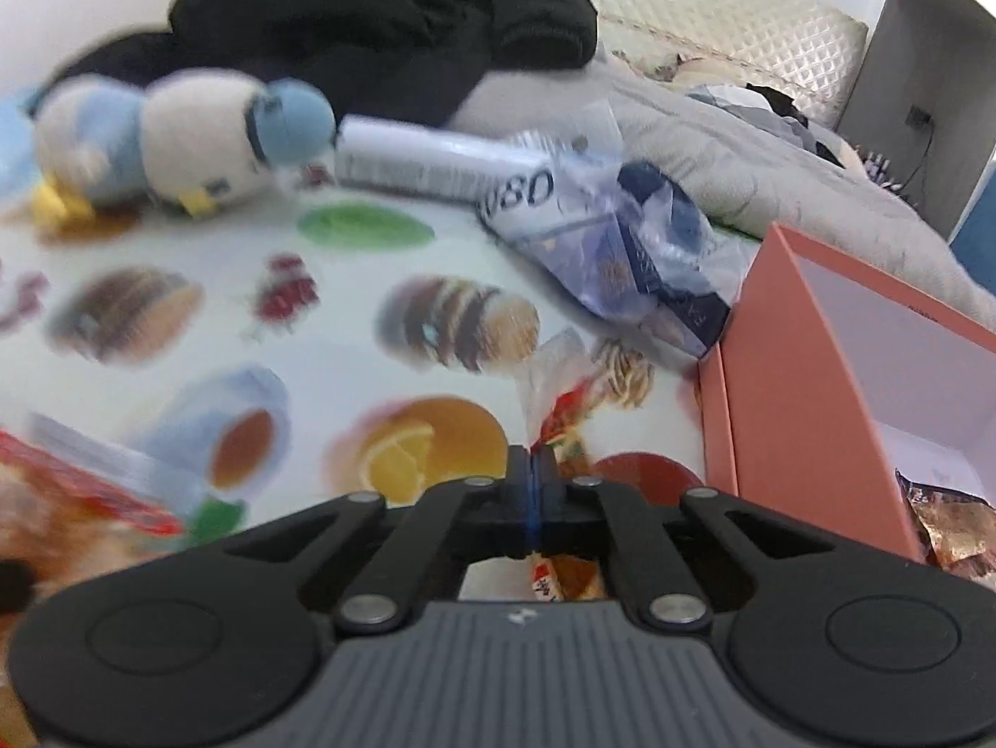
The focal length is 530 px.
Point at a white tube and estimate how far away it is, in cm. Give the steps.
Pixel: (431, 164)
Endpoints: (436, 199), (447, 132)
Span in pixels = √((447 − 436)² + (199 − 132)²) = 68 px
Actual span ≈ 6.0 cm
Depth = focal length × actual span ÷ span in pixels = 530 × 6.0 ÷ 68 = 46.8 cm
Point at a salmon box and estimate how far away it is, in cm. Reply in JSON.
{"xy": [871, 332], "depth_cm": 32.0}
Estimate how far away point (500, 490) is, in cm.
10.4
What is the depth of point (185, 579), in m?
0.054
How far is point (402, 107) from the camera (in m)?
0.510
